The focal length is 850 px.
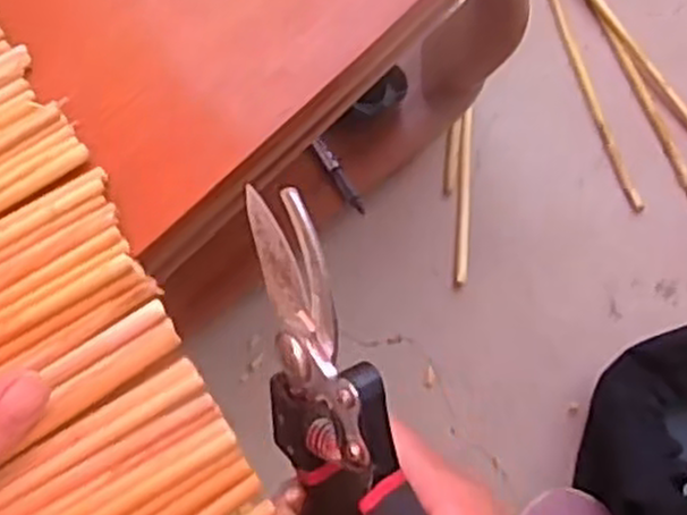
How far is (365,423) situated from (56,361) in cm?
11.5

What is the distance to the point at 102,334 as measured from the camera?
1.042 feet

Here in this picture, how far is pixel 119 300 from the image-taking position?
323mm

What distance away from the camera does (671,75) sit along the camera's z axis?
0.815 m

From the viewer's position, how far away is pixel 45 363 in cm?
31.1

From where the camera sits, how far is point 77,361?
1.028 feet

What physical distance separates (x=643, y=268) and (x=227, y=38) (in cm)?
51.7

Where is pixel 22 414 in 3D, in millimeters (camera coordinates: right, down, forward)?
(-111, 53, 298)

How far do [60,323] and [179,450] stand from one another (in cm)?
6.5

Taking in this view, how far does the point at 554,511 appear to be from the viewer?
66.9cm

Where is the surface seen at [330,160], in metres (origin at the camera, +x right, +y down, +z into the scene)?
(-0.010, -0.077, 0.656)

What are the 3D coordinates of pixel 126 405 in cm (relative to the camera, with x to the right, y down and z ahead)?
(-7.8, 5.2, 31.2)

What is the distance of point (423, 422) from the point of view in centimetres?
70.0

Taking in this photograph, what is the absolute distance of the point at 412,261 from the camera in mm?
757

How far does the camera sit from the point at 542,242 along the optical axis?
75.8cm

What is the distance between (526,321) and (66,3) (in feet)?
1.602

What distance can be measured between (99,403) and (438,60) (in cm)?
45.3
